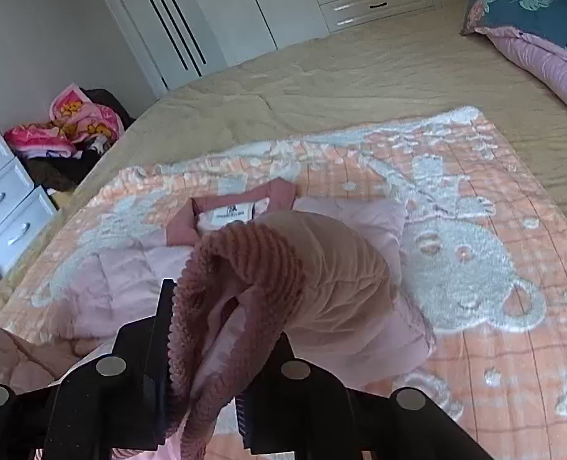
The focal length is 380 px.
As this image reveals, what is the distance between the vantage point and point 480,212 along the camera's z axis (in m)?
0.494

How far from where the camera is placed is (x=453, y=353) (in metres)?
0.358

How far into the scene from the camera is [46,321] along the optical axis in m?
0.595

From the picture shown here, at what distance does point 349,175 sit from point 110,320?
463mm

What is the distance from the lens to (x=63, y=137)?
1789 millimetres

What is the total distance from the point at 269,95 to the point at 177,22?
7.810ft

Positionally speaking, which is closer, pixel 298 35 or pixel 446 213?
pixel 446 213

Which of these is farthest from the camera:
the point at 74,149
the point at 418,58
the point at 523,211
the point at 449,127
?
the point at 74,149

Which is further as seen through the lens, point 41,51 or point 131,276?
point 41,51

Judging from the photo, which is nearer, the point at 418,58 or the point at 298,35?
the point at 418,58

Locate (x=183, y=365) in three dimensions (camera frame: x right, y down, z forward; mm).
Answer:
(-20, 30, 77)

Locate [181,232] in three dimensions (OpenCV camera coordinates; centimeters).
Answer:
(-17.3, 0.4, 63.4)

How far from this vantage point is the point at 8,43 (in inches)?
69.84

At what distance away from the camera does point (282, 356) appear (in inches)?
3.31

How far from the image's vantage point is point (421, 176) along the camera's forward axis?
0.601 m

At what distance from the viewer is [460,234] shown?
48.2 centimetres

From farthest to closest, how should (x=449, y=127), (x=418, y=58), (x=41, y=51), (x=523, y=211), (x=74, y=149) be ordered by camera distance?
(x=41, y=51) → (x=74, y=149) → (x=418, y=58) → (x=449, y=127) → (x=523, y=211)

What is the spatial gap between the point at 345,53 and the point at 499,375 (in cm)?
126.3

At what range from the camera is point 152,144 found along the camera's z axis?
1.194 metres

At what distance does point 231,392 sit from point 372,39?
1529mm

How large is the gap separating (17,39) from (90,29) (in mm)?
877

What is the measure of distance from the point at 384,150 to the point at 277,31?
7.056 ft

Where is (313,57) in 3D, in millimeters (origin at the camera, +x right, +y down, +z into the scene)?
(140, -659, 1375)
